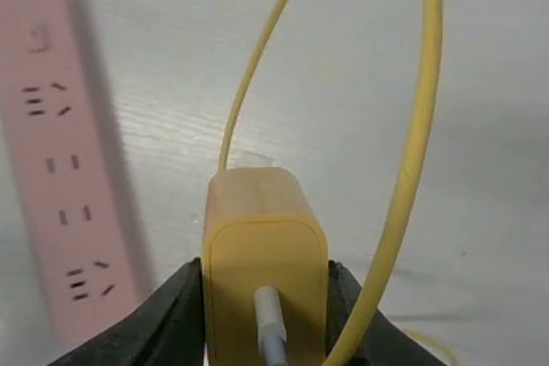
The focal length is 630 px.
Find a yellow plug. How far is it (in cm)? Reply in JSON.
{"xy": [264, 277], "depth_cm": 13.7}
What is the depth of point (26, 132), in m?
0.327
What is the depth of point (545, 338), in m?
0.326
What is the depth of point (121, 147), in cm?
35.6
